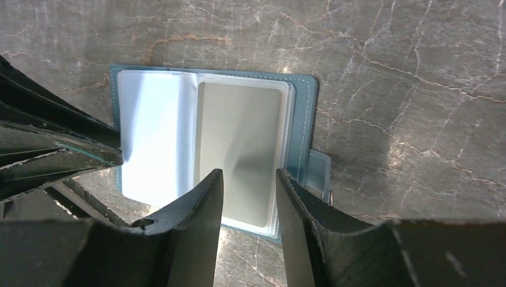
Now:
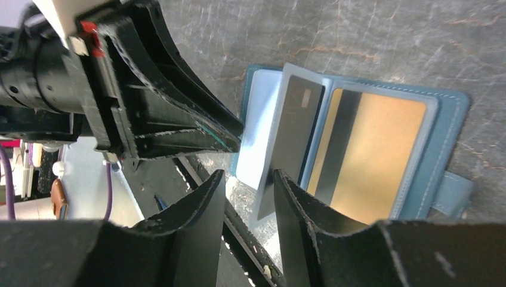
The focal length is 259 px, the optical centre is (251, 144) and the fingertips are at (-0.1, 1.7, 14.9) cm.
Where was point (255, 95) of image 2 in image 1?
[123, 100]
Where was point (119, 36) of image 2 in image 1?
out of view
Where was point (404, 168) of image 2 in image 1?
[276, 153]
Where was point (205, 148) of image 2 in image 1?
[80, 169]
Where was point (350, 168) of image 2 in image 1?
[230, 162]
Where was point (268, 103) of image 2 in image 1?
[137, 106]
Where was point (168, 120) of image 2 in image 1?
[14, 148]
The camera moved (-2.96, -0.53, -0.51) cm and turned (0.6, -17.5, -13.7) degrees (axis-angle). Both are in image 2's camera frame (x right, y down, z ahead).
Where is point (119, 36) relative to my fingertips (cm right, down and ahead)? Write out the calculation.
Same point in image 1: out of view, so can't triangulate
Depth ≈ 14.3 cm
Right of the camera ≈ -7.4 cm
Down from the camera ≈ -6.1 cm
From the fingertips = (right, down, depth) - fingertips = (-7.4, -6.1, 14.3) - (-0.1, 1.7, 14.9) = (-7.3, -7.8, -0.6) cm
Is that point where the fingertips would close? no
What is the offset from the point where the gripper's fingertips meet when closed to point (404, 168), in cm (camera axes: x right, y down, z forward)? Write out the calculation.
Same point in image 1: (276, 153)
Lens distortion: small
Corrected for the turn = (276, 153) rotated by (-0.6, 17.5, 13.7) degrees = (357, 173)
Parallax in x = 357 - 404 = -47 px
Pixels from centre = 357 - 251 = 106 px
Depth = (focal length × move right - pixels from centre × move ahead) / parallax = (259 × (-2.96) - 106 × (-0.51)) / (-47) = (-766.64 - (-54.06)) / (-47) = -712.58 / (-47) = 15.2 cm
Right of the camera = (x - centre x) × depth / focal length = (404 - 251) × 15.2 / 259 = 9.0 cm
Down from the camera = (y - centre y) × depth / focal length = (168 - 144) × 15.2 / 259 = 1.4 cm
From the fingertips = (right, down, depth) - fingertips = (9.0, 1.4, 15.2) - (-0.1, 1.7, 14.9) = (9.1, -0.3, 0.3) cm
Is that point where the fingertips would close? no
